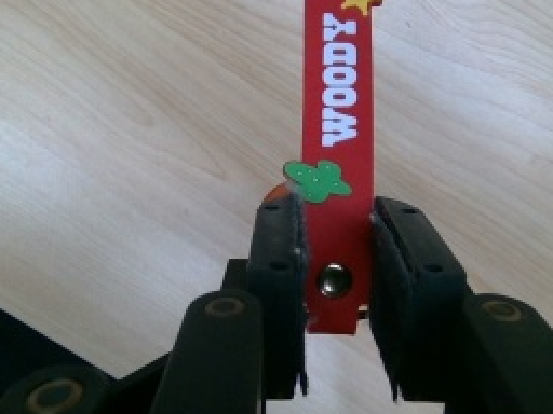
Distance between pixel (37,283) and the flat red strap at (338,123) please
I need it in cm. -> 23.5 cm
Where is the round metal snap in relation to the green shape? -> The metal snap is below the green shape on the red strap.
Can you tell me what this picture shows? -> Two black gripper fingers are on either side of a flat red strap that has white lettering, a green cactus-like shape and a metal snap, above a pale wood-grain surface.
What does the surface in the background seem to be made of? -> It seems to be made of light-coloured wood or a wood-look laminate.
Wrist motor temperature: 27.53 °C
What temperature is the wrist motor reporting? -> 27.53 °C
